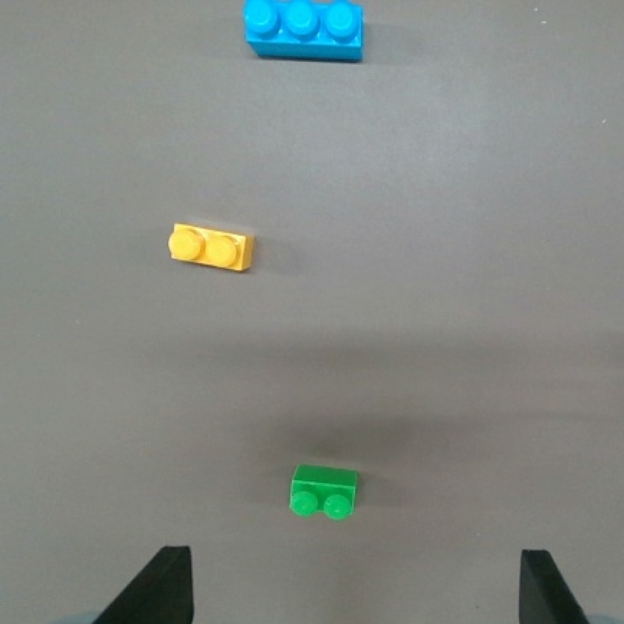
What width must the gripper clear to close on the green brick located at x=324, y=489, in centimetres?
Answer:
about 4 centimetres
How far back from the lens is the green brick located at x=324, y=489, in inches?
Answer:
about 22 inches
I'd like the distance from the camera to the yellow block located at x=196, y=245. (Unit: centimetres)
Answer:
about 48 centimetres
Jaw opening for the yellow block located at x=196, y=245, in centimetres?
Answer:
about 3 centimetres
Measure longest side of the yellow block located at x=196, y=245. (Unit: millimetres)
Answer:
about 70 millimetres
